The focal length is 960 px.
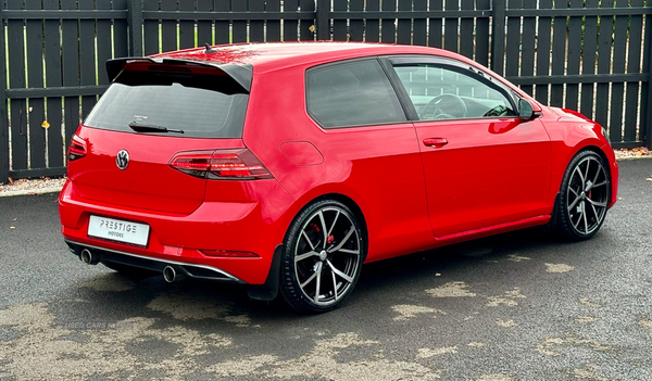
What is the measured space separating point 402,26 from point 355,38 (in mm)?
650

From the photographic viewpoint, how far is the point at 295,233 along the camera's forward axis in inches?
217

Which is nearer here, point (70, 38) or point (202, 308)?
point (202, 308)

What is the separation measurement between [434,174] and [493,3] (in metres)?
6.31

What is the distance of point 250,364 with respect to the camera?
4.90 m

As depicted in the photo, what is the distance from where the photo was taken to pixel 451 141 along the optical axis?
6.44 m

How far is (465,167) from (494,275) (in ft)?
2.66

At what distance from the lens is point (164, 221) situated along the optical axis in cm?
537

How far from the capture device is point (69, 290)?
636 centimetres

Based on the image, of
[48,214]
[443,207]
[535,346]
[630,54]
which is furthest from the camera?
[630,54]

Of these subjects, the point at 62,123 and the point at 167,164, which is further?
the point at 62,123

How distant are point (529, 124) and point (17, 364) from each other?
4.01 m

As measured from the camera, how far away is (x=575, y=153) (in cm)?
746

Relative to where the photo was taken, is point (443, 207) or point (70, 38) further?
point (70, 38)

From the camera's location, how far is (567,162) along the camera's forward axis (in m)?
7.39

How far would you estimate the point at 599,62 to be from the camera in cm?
1262

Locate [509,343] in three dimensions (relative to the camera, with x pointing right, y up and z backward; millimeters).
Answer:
(991, -829, -5215)

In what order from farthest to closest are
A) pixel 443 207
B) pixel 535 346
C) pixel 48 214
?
pixel 48 214
pixel 443 207
pixel 535 346

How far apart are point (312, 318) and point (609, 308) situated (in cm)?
181

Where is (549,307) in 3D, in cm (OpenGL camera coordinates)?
(137, -72, -590)

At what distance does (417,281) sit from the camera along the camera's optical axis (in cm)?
658

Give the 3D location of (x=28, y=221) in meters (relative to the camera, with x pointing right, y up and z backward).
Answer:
(-2.65, -0.28, -8.59)

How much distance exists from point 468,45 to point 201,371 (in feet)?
27.0
